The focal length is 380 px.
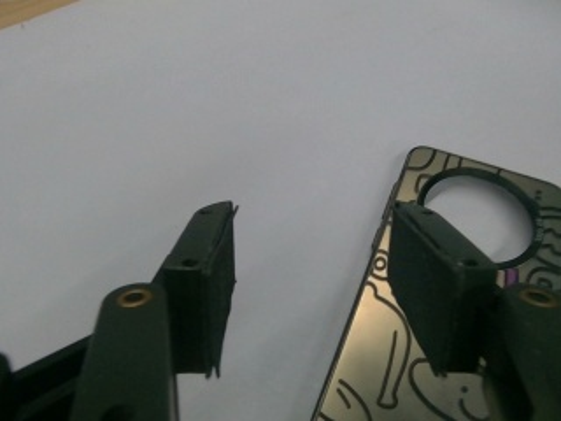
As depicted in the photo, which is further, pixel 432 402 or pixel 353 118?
pixel 353 118

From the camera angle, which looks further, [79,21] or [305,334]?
[79,21]

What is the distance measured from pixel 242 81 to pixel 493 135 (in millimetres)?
159

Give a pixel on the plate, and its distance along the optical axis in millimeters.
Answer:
(391, 369), 147 millimeters

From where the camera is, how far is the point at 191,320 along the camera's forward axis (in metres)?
0.07

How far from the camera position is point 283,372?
156mm

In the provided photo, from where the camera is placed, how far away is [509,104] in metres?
0.24

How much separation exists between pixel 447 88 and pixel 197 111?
16.1 cm

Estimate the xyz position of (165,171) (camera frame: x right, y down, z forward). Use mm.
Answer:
(-65, -22, 215)

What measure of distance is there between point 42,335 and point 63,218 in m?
0.06

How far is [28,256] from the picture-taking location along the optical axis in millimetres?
188

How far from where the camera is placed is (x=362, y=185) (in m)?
0.21

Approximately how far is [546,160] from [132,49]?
0.921ft

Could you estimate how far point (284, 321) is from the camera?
167 mm

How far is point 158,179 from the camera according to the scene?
0.21 m

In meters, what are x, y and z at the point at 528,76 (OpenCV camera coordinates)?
(0.161, -0.087, 0.249)

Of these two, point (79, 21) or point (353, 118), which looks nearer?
point (353, 118)

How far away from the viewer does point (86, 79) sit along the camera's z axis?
26.2 cm
